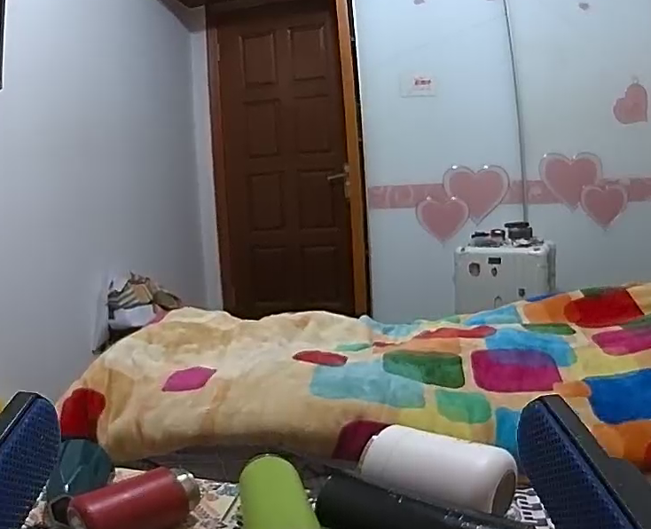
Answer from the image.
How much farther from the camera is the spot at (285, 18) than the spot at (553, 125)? 0.77 m
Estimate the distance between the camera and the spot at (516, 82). 2.15 m
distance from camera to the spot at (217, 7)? 2.98 m
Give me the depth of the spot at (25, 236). 1.67 m
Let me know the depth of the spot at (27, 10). 1.62 m
